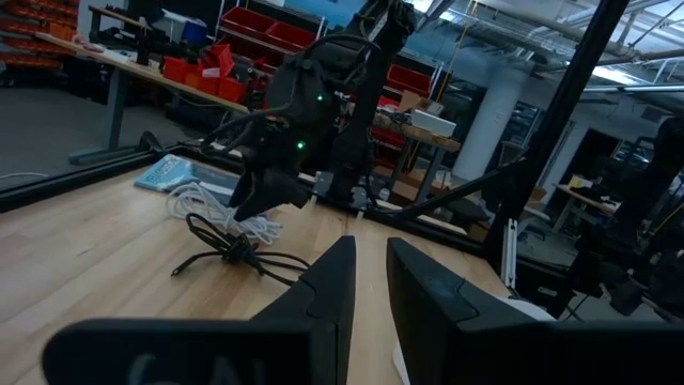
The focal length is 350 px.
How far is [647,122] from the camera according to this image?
4935 millimetres

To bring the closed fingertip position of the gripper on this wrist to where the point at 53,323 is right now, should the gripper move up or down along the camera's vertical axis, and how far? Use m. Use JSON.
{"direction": "down", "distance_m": 0.086}

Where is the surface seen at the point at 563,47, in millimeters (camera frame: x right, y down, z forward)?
(3131, -2114, 4894)

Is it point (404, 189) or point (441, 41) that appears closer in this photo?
point (404, 189)

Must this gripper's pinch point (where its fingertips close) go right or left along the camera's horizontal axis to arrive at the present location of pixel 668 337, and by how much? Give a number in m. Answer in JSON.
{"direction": "right", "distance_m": 0.023}

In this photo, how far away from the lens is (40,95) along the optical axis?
3748 millimetres

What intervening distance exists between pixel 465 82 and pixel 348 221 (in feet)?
16.721

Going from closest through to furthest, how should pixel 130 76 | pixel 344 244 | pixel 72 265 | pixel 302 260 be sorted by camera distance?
pixel 344 244 → pixel 72 265 → pixel 302 260 → pixel 130 76

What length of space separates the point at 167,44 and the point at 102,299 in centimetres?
298.7

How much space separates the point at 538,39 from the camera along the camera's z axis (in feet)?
16.068

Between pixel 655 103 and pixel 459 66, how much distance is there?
9.189 ft

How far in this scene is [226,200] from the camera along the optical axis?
618mm

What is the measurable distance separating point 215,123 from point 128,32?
3.369ft

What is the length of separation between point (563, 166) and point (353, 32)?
5566mm

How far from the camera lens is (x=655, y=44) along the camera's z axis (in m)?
4.322

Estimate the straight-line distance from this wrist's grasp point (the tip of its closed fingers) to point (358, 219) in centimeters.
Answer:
66.1

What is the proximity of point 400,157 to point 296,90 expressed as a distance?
3.056 metres

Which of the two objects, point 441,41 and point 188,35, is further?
point 441,41

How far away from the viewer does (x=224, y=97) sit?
2.439m

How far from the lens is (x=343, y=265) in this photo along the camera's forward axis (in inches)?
3.26

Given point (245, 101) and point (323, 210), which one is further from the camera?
point (245, 101)

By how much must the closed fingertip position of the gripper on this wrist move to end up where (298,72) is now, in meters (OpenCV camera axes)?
(-0.062, -0.158, 0.279)

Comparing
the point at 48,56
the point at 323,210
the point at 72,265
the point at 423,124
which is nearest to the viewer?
the point at 72,265

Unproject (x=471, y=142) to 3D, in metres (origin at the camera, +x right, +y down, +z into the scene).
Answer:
(1.938, -0.804, 5.267)

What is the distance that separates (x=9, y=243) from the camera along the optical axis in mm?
350

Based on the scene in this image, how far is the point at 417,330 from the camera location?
0.259 feet

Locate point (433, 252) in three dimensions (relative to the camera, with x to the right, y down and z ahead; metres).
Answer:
(0.188, 0.122, 0.734)
